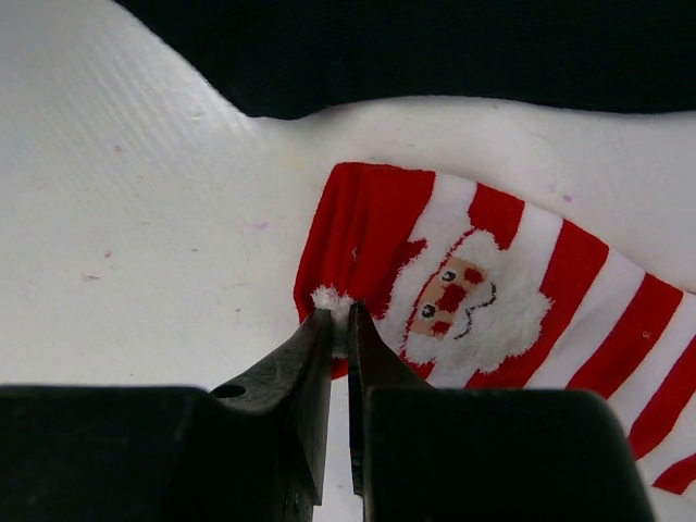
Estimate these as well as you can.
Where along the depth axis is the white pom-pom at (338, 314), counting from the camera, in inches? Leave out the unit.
5.4
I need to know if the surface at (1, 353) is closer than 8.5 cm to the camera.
No
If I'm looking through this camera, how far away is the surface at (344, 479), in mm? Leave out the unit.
61
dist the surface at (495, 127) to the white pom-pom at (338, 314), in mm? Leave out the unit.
80
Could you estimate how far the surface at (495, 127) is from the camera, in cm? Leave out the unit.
14.0
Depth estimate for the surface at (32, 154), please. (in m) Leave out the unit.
0.157
